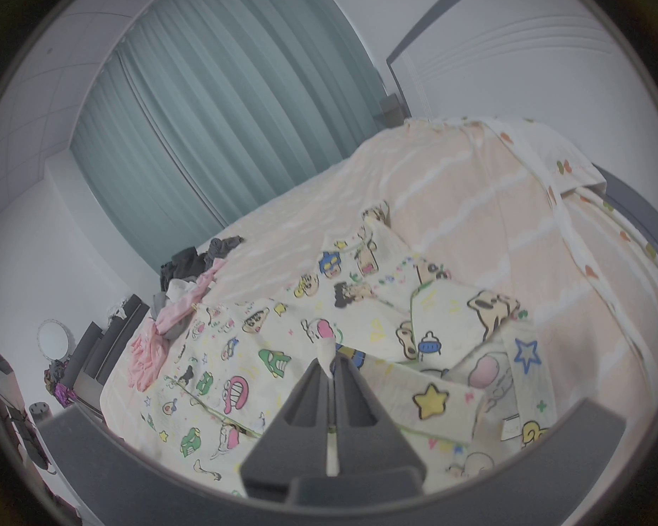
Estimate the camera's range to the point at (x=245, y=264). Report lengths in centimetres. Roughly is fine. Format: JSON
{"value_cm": 51}

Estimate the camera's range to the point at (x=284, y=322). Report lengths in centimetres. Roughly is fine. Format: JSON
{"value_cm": 24}

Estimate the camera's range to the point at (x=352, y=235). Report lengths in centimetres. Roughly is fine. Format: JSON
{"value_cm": 32}

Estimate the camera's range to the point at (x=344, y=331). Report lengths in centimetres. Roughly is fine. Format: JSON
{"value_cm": 19}

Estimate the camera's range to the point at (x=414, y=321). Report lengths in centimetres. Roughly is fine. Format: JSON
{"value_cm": 15}

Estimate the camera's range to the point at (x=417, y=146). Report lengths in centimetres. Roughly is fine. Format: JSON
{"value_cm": 27}

